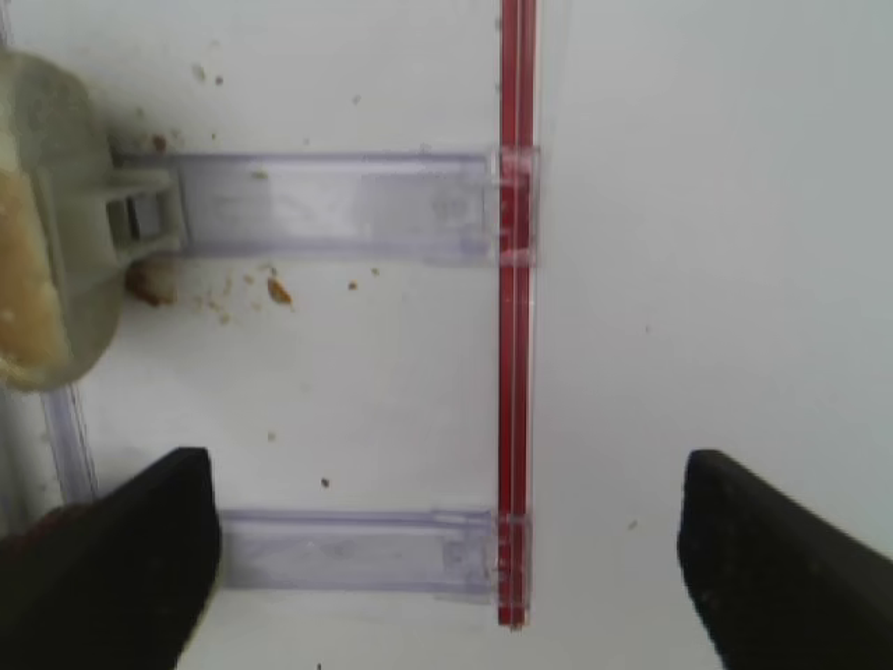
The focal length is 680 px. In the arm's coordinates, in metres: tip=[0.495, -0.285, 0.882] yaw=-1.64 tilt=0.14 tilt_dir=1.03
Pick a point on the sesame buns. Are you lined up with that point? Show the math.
Sesame buns: at (34, 224)
Going straight down, the gripper lands at: (491, 306)
Gap right in the picture ≈ -0.096 m
Gap up in the picture ≈ 0.039 m
Picture right, in the arm's axes = (cos(yaw), sin(yaw)) = (cos(-1.64), sin(-1.64)) = (-0.069, -0.998)
Picture up, in the arm's axes = (-sin(yaw), cos(yaw)) = (0.998, -0.069)
Move = gap right × picture right + gap up × picture up = -0.096 × (-0.069, -0.998) + 0.039 × (0.998, -0.069) = (0.046, 0.093) m
Target = tip + move = (0.495, -0.285) + (0.046, 0.093) = (0.541, -0.192) m
Distance to move = √(0.046² + 0.093²) = 0.104 m
Lined up (within 0.02 m)? 0.104 ≥ 0.02, so no
